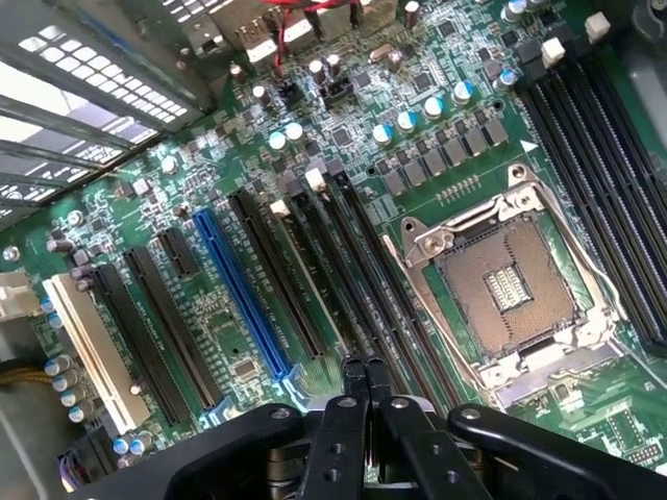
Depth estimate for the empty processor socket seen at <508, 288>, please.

~19.7 centimetres

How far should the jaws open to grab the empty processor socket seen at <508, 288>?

~4.9 centimetres

